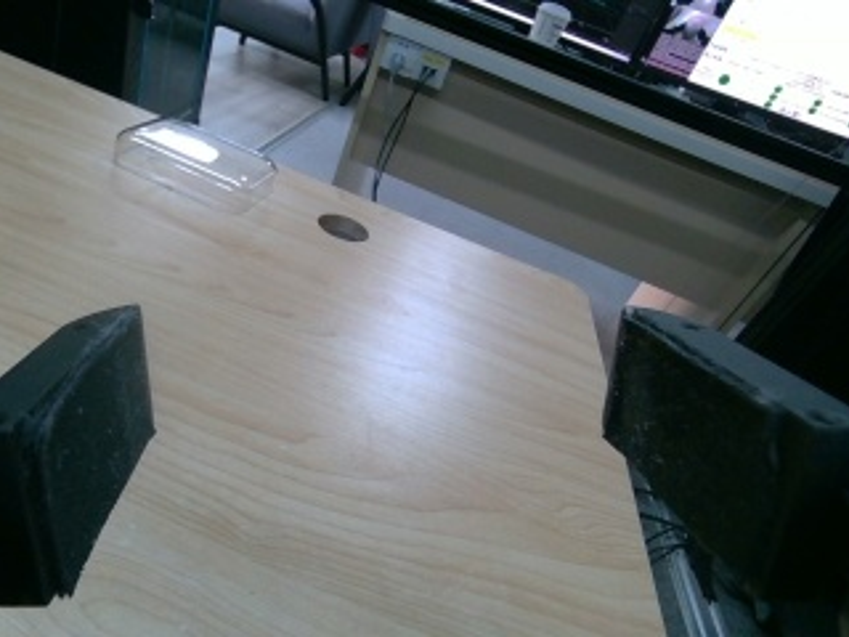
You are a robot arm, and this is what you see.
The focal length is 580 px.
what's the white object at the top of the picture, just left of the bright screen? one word cup
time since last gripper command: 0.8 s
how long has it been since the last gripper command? 0.8 s
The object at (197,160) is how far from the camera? Approximately 19.9 in.
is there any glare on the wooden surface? yes, there's a soft bright reflection near the middle of it.
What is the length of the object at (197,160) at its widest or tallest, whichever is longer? Roughly 5.2 in at its longest.
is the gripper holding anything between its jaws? no, the space between the jaws is empty.
